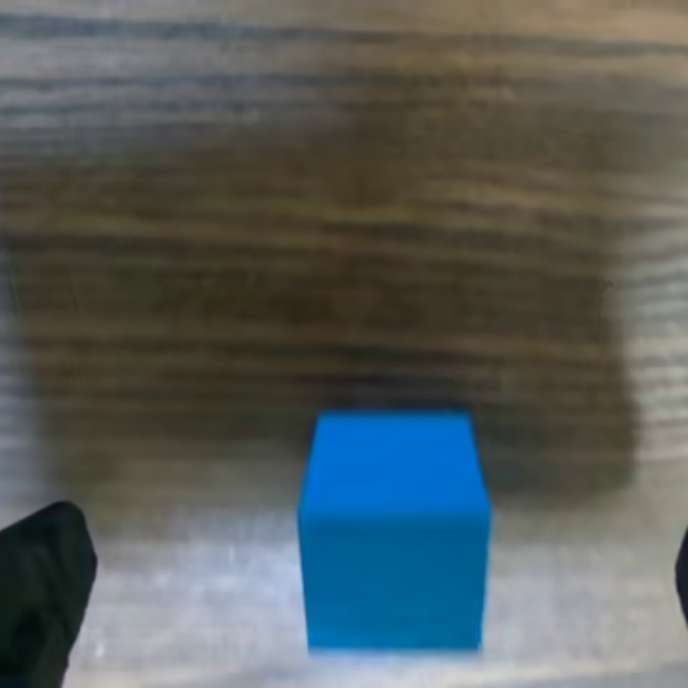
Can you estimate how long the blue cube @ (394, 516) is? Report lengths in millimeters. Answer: approximately 36 millimetres
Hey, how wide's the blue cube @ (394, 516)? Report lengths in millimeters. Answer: approximately 25 millimetres
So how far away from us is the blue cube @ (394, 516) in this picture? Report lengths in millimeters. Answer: approximately 82 millimetres
